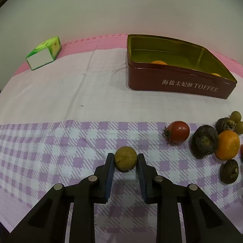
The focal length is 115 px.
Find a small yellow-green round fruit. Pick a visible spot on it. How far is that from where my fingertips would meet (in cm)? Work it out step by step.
Where the fingertips would meet: at (124, 156), depth ~ 13.1 cm
Small yellow-green round fruit: at (125, 158), depth ~ 11.0 cm
Ahead = object depth - fingertip depth = 11.0 - 13.1 = -2.1 cm
Right of the fingertips ~ 0.1 cm
Down from the fingertips ~ -0.3 cm
Straight-line distance = sqrt(ahead**2 + right**2 + down**2) = sqrt((-2.1)**2 + 0.1**2 + (-0.3)**2) = 2.1 cm
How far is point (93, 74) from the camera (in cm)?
21.1
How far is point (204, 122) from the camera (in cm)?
15.1
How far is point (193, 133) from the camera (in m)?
0.143
